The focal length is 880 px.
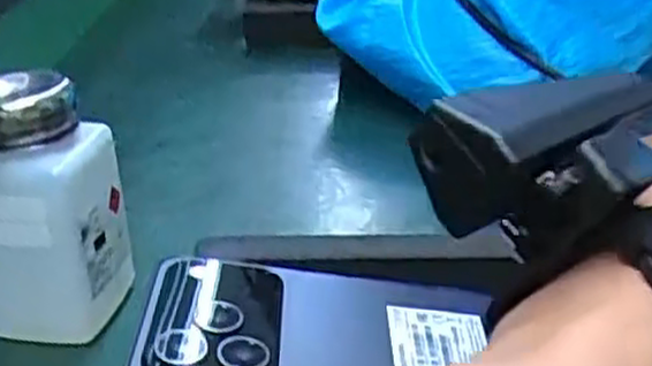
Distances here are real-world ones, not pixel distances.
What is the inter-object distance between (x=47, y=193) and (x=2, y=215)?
0.070 ft

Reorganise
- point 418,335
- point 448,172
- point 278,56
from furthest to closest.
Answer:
point 278,56
point 418,335
point 448,172

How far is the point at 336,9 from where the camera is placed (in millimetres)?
586

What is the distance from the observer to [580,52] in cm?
51.3

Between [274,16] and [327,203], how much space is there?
10.84 inches

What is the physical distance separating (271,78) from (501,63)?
199 millimetres

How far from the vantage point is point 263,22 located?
73.2cm

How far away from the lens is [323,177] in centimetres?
51.9

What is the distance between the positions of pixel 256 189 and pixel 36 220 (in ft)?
0.647

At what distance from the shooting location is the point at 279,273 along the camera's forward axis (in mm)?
339

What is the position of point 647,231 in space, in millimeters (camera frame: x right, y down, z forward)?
(81, 12, 221)

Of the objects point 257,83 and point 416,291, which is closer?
point 416,291

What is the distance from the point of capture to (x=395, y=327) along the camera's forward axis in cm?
31.9

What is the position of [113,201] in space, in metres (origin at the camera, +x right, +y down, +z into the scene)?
(-0.089, 0.008, 0.368)

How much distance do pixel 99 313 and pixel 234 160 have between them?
198 mm

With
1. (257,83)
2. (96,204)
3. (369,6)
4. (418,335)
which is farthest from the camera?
(257,83)

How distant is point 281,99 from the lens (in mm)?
613

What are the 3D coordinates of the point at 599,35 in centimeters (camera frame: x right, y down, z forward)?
(16.3, -8.8, 51.9)

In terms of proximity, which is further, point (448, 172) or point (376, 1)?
point (376, 1)

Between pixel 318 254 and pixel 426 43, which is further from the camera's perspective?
pixel 426 43

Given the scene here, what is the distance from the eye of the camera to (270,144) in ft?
1.867

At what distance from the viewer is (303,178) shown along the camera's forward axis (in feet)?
1.706

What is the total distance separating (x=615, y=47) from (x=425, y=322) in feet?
0.932
